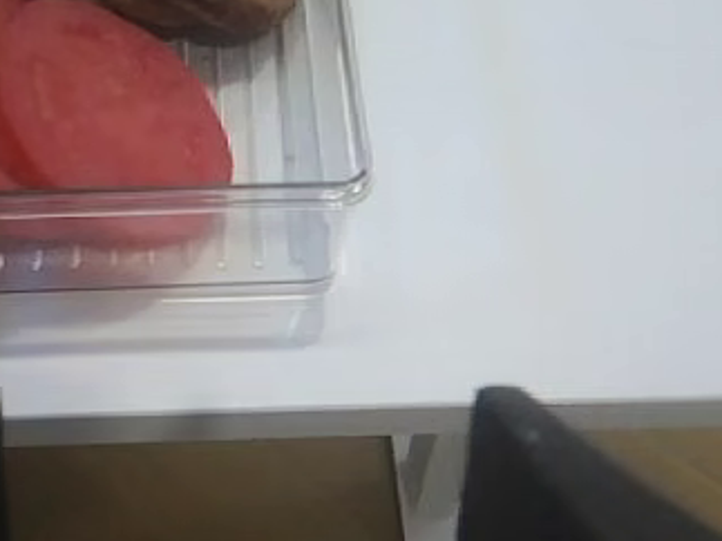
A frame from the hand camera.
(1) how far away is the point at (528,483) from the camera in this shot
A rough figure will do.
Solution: 10 centimeters
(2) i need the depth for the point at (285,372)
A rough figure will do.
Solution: 30 centimeters
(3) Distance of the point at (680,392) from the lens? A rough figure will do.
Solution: 31 centimeters
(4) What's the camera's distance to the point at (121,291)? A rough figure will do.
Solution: 31 centimeters
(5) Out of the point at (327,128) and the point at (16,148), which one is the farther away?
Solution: The point at (327,128)
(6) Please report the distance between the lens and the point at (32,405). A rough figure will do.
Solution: 29 centimeters
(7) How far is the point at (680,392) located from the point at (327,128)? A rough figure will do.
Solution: 13 centimeters
